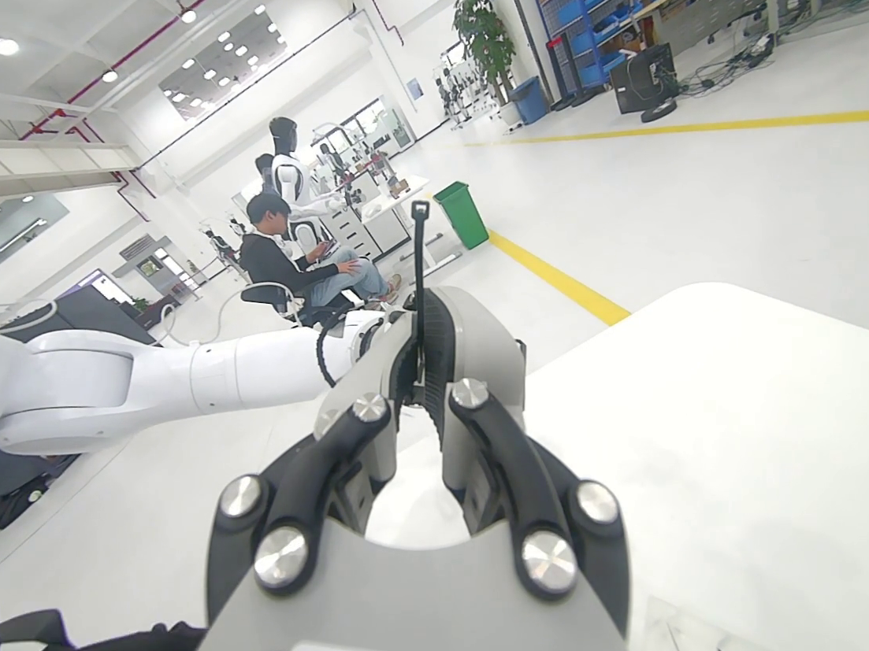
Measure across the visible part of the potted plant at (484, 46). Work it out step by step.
True span ≈ 55.9 cm
Edges: (466, 55), (508, 35)
Apparent span = √((508 - 466)² + (55 - 35)²) = 47 px
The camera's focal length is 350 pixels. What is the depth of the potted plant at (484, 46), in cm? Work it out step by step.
Distance from the camera = focal length × true span / apparent span = 350 × 55.9 / 47 = 416.3 cm
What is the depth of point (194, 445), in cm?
261.9
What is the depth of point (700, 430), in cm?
34.4
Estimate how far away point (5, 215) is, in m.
4.736
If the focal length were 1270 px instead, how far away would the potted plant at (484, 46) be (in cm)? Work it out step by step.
Distance from the camera = focal length × true span / apparent span = 1270 × 55.9 / 47 = 1510.5 cm
